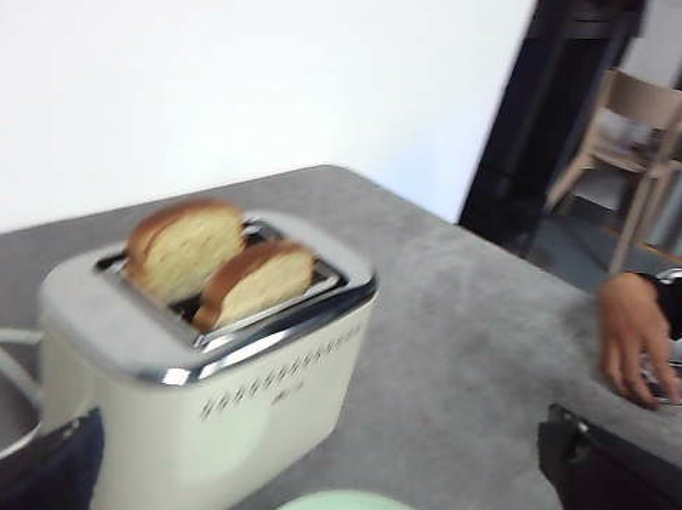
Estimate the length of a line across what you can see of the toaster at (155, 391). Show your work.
Actual size: about 25.3 cm
Endpoints: (43, 418), (360, 343)
Size in the image = sqrt((360 - 43)^2 + (418 - 343)^2) = 326 px
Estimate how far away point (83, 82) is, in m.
0.798
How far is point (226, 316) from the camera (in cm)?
43.7
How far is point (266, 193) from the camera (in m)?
1.085
